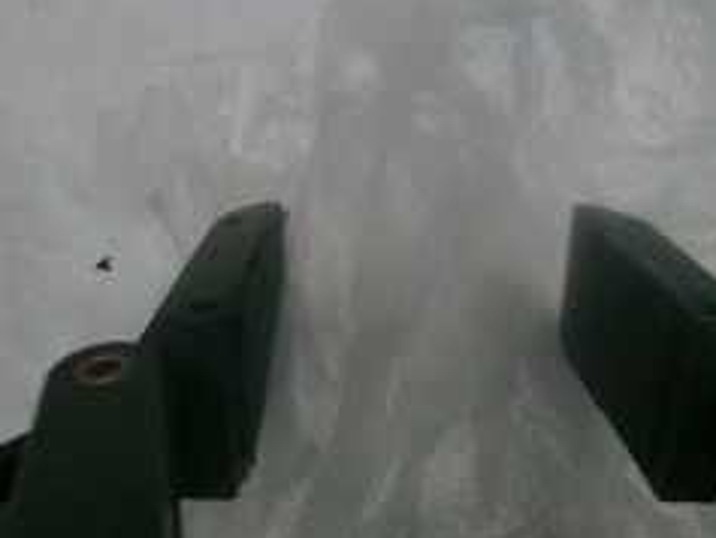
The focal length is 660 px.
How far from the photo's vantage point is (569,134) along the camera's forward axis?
0.106 meters

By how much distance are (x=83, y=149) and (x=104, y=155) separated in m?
0.010

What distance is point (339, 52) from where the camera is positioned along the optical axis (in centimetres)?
12.0

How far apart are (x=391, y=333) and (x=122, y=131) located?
59 mm

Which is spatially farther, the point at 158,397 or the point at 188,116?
the point at 188,116

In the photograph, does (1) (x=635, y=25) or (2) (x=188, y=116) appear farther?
(1) (x=635, y=25)

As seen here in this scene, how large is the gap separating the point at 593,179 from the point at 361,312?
0.139 feet

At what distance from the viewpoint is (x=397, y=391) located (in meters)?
0.088

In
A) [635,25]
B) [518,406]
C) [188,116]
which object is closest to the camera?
[518,406]

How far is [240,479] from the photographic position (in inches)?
2.94

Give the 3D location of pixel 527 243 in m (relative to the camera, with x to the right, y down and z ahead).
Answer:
(0.025, -0.004, 0.097)

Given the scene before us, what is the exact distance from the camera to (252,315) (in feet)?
0.256

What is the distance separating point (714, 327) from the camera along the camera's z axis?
6.6 cm

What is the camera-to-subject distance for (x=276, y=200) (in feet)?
0.322

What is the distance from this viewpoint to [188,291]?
7.6cm

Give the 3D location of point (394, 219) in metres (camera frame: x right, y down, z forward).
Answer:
(0.005, -0.008, 0.098)

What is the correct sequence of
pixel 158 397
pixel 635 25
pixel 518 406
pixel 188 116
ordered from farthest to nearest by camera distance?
pixel 635 25 → pixel 188 116 → pixel 518 406 → pixel 158 397

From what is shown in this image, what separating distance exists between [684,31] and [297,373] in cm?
10.8

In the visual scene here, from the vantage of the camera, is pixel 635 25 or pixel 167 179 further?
pixel 635 25

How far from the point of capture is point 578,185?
0.330ft

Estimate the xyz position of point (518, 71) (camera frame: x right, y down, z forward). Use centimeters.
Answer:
(2.8, -3.5, 11.4)

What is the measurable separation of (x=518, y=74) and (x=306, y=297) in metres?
0.056
